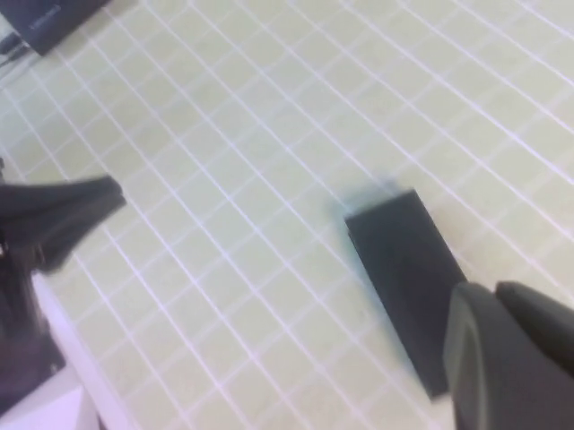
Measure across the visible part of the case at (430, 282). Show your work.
Real size: about 7.0 cm
Opposite edges: (383, 306), (459, 268)
Size in the image = sqrt((459 - 383)^2 + (306 - 268)^2) = 85 px
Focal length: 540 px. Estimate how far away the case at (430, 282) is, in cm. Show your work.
Distance = focal length * real size / size in the image = 540 * 7.0 / 85 = 44.5 cm
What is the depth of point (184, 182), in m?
0.590
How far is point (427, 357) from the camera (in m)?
0.436
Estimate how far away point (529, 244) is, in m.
0.485
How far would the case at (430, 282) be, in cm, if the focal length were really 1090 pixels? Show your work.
Distance = focal length * real size / size in the image = 1090 * 7.0 / 85 = 89.8 cm
